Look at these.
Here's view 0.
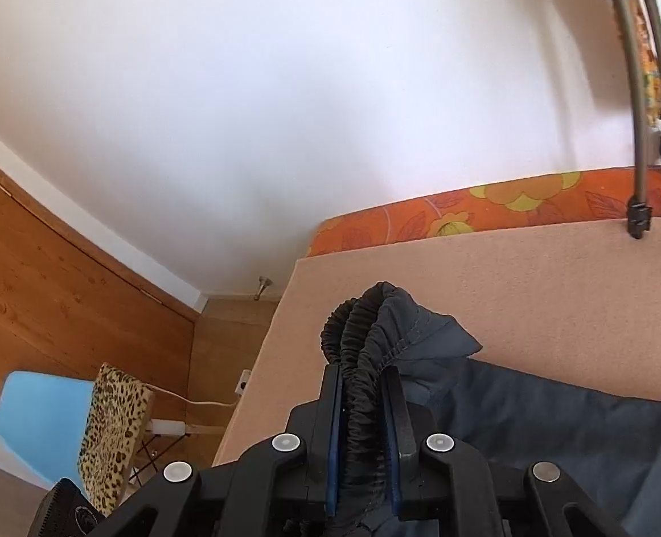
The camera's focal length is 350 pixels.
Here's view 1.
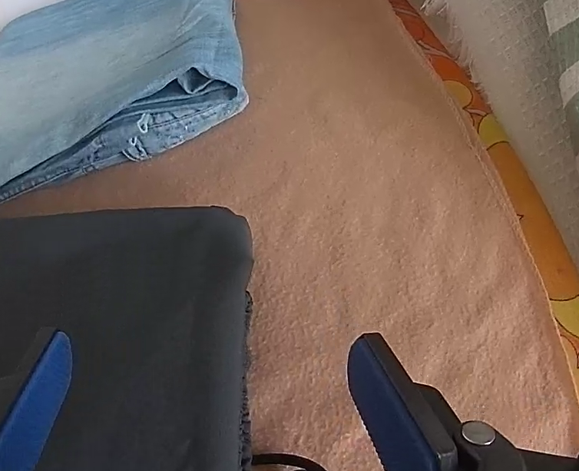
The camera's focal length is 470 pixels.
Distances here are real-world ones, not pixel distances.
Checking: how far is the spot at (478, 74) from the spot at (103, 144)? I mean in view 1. 270 mm
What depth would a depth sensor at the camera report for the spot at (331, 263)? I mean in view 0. 543 mm, roughly.
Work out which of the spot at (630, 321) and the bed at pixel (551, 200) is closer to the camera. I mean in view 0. The spot at (630, 321) is nearer the lens.
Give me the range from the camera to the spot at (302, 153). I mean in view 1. About 305 mm from the camera.
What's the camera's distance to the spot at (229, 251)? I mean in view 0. I'd say 1044 mm.
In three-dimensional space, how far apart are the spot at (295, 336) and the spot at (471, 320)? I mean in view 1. Estimated: 93 mm.
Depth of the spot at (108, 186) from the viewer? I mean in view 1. It's 310 mm away.
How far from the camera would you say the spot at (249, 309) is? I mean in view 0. The depth is 1213 mm.
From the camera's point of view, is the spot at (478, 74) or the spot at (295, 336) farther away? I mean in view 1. The spot at (478, 74) is farther.
